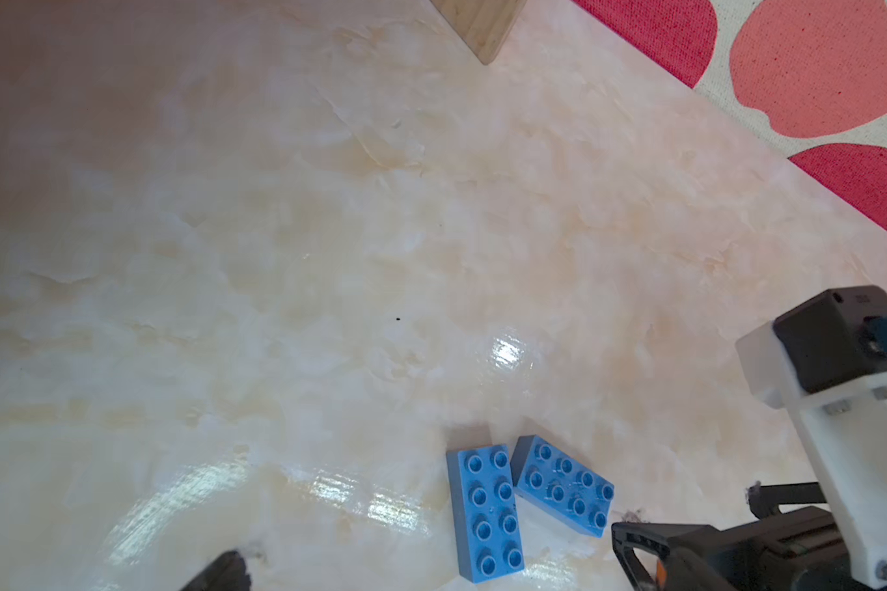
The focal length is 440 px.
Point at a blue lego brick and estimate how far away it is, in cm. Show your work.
Position in the image: (482, 492)
Edges: (454, 518), (515, 510)
Apparent size = sqrt((515 - 454)**2 + (518 - 510)**2) = 62 px
Actual size ~ 3.4 cm
Depth = focal length * actual size / apparent size = 440 * 3.4 / 62 = 24.1 cm
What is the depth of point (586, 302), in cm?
32.9
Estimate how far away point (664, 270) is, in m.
0.37
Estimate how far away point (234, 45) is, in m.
0.28
